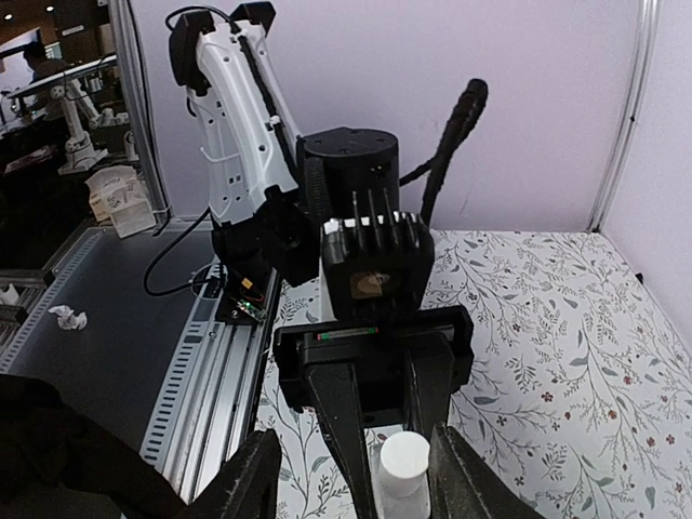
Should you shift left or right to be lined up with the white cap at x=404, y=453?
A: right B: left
A
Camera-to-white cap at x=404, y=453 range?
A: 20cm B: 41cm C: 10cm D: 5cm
C
